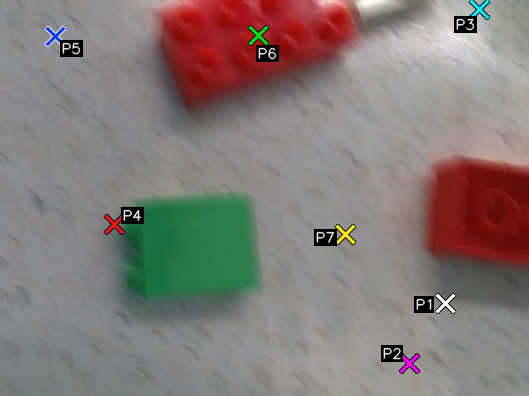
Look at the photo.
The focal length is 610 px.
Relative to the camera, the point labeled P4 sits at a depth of 20.9cm.
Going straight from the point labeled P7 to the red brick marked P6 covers 7.7cm.
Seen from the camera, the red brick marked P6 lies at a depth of 21.0cm.
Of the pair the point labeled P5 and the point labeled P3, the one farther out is the point labeled P3.
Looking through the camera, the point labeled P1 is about 23.3cm away.
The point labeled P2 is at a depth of 22.7cm.
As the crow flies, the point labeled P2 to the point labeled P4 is 11.5cm.
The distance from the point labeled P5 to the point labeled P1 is 17.1cm.
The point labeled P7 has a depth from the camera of 22.7cm.
